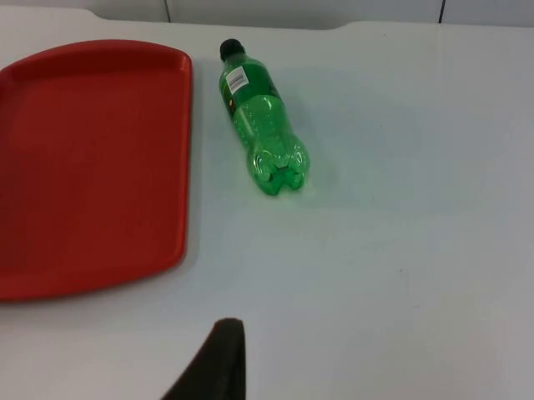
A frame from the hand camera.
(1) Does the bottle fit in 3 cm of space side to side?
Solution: No
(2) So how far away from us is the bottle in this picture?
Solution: 48.8 cm from the camera.
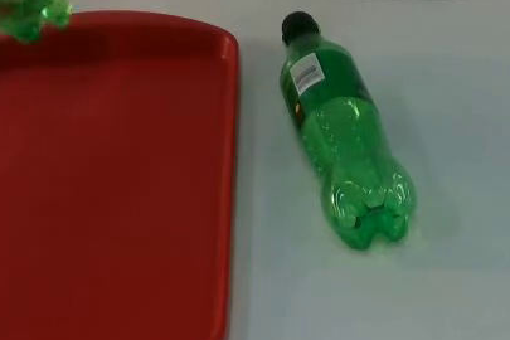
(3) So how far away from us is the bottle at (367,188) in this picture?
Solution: 48.6 cm from the camera.
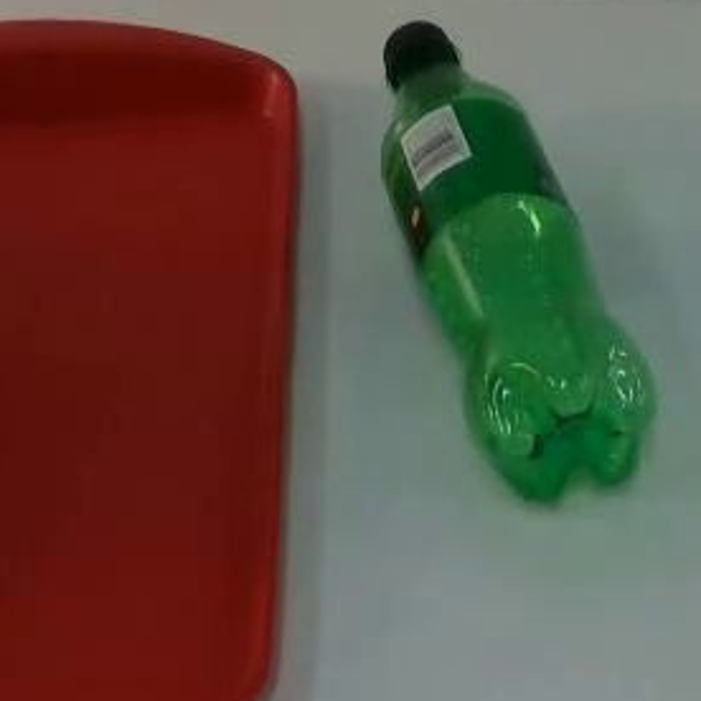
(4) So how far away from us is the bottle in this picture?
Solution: 48.5 cm from the camera.
